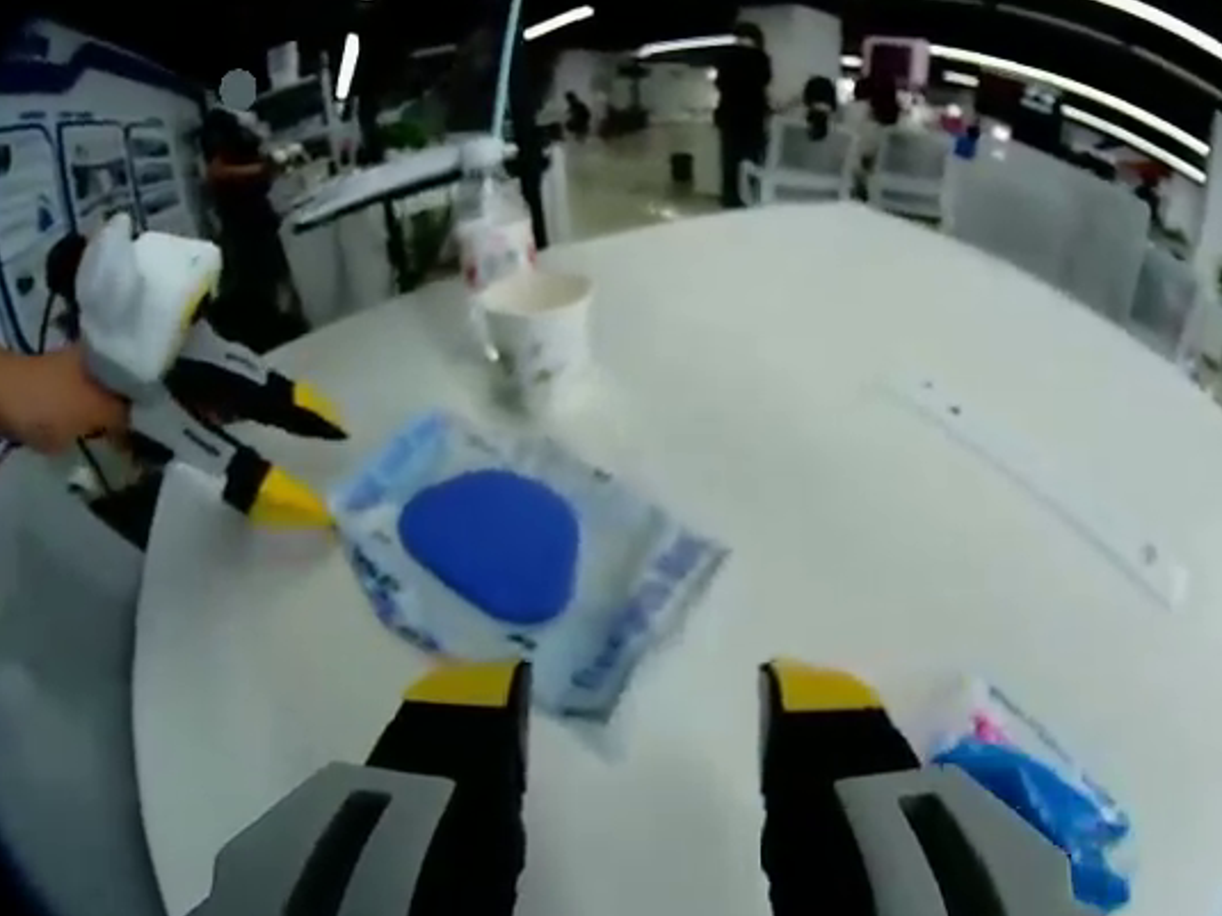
Planning a pinch grasp: is the white paper cup narrower than the 3 cm finger gap? no
The long white power strip at pixel (997,444) is how far from the camera (cm)? Roughly is fine. around 28 cm
I want to know how far the white paper cup is from the camera. Use cm. Roughly is fine. around 27 cm
